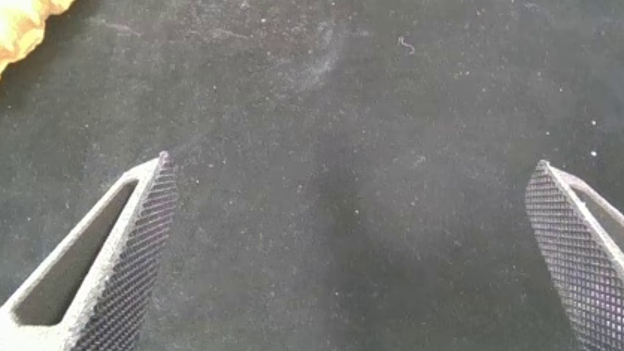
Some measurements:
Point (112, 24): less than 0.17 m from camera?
no

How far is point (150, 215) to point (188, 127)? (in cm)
12.8 cm

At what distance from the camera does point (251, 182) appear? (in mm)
221 mm, roughly.

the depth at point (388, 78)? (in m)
0.244 m.

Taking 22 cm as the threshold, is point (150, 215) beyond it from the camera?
no

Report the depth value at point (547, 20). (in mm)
Point (547, 20) sits about 259 mm away.

